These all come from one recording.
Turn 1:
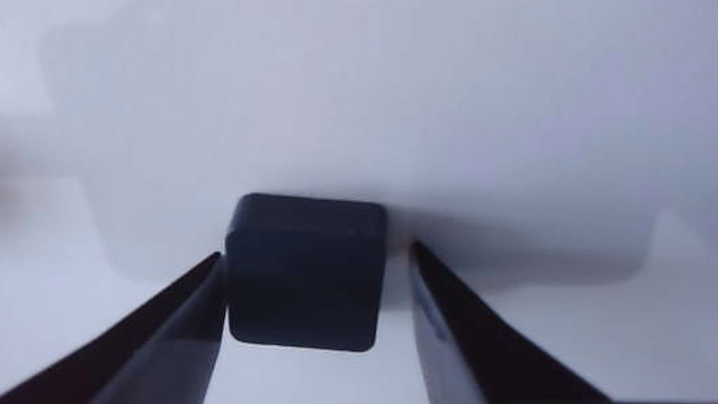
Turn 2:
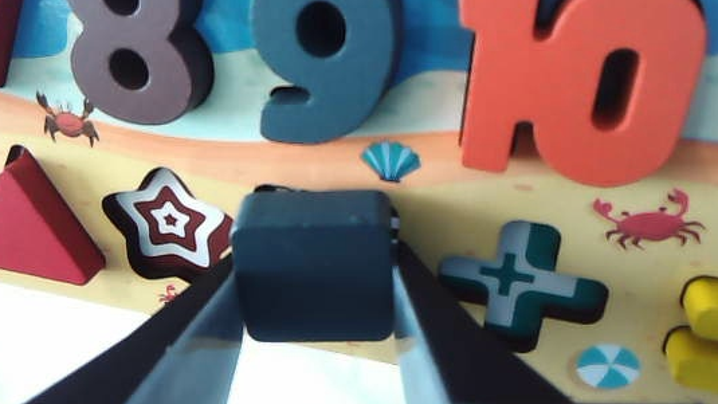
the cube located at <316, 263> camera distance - 0.113 m
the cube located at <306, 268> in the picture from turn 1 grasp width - 0.030 m
